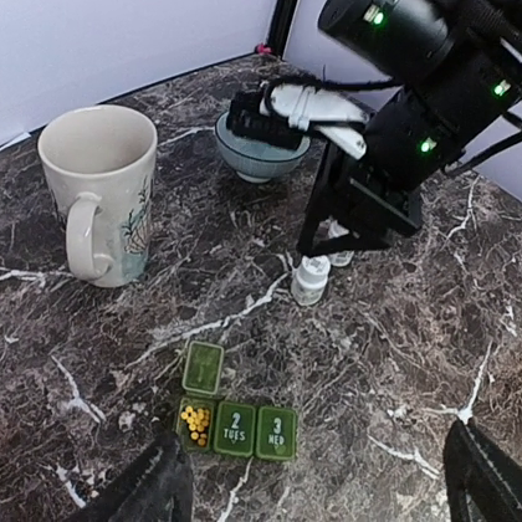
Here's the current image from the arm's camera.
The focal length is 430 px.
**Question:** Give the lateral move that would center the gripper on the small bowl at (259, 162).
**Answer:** Left 5.8 centimetres.

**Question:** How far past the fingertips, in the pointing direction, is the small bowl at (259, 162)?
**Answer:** About 36.9 centimetres.

